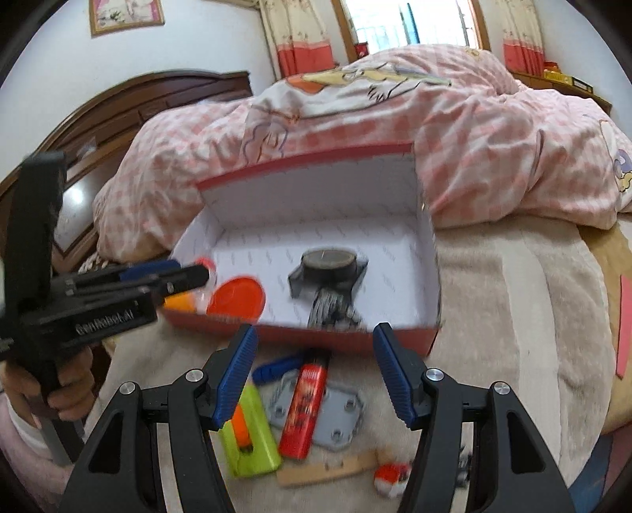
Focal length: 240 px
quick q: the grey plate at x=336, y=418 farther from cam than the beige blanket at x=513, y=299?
no

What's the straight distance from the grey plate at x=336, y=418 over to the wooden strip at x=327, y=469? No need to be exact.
approx. 4 centimeters

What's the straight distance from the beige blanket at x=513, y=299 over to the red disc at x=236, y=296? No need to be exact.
approx. 27 centimeters

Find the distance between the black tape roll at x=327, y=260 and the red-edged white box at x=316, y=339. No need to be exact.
approx. 7 centimeters

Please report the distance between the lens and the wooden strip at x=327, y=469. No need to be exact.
approx. 11 centimeters

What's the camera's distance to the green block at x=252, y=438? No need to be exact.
approx. 13 centimeters

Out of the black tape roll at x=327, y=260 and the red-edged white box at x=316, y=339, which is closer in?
the red-edged white box

